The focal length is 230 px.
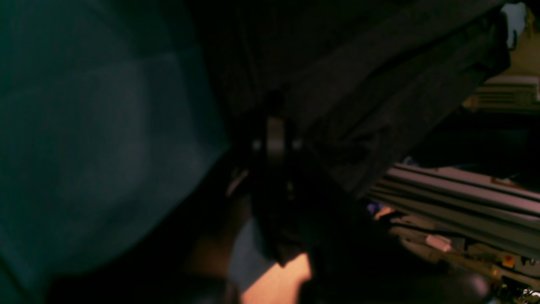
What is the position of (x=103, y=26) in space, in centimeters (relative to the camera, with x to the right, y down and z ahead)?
(-7.7, -5.8, 10.3)

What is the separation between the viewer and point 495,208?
0.935 feet

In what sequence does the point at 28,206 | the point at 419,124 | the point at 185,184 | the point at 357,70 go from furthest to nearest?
the point at 419,124 > the point at 357,70 > the point at 185,184 > the point at 28,206

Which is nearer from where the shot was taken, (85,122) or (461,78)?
(85,122)

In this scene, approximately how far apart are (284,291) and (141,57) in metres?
0.223

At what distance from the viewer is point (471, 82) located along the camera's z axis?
0.379 meters

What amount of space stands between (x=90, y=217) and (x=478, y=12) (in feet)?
1.659

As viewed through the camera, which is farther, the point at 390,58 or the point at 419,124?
the point at 419,124

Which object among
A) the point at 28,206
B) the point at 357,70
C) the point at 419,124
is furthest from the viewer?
the point at 419,124

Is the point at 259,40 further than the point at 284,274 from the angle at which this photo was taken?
No

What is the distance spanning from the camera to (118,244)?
0.407 feet

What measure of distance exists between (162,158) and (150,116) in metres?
0.024

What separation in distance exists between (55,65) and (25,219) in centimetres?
6.9

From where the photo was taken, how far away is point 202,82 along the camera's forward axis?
13.3cm

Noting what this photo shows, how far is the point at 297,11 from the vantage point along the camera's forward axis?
0.537ft

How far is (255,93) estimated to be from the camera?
153 mm

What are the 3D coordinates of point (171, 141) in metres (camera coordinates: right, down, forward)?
(-0.058, -0.007, 0.130)

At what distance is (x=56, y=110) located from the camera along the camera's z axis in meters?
0.099

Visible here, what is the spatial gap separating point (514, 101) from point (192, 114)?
3.837 feet

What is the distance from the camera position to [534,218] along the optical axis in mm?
261

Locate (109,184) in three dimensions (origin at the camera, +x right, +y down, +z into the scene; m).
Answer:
(-0.084, 0.015, 0.116)

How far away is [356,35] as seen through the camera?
0.644ft

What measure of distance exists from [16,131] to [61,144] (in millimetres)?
15
